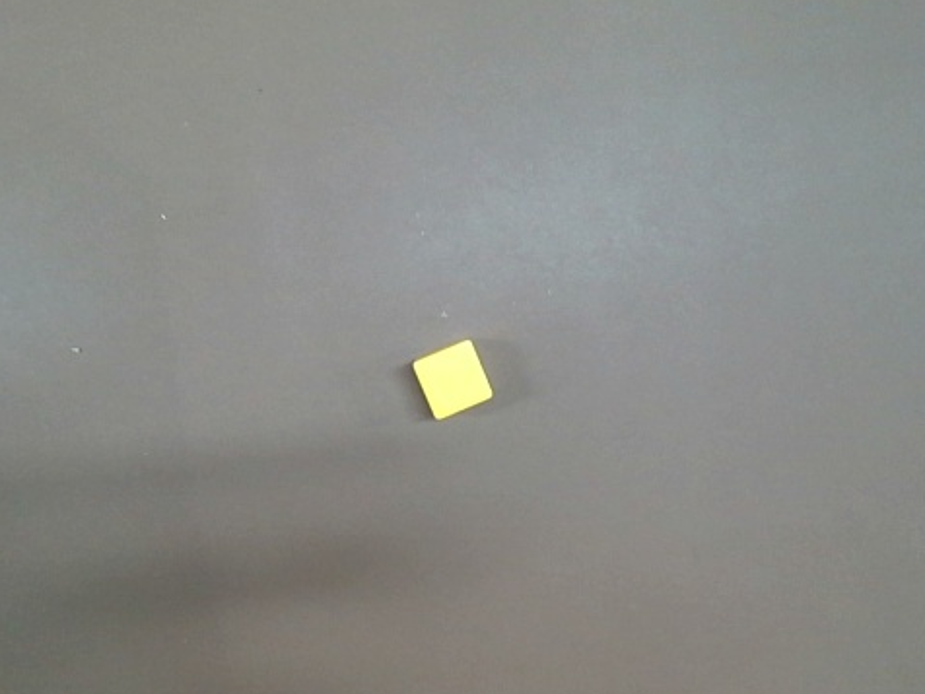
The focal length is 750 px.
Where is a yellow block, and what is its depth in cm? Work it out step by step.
Pixel: (453, 380)
Endpoints: (441, 351), (464, 409)
Span in the image = √((464 - 441)² + (409 - 351)²) = 62 px
Actual span ≈ 5.0 cm
Distance = focal length × actual span / span in the image = 750 × 5.0 / 62 = 60.5 cm
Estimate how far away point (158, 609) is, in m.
0.686
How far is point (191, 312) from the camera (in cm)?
63.4
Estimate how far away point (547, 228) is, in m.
0.619
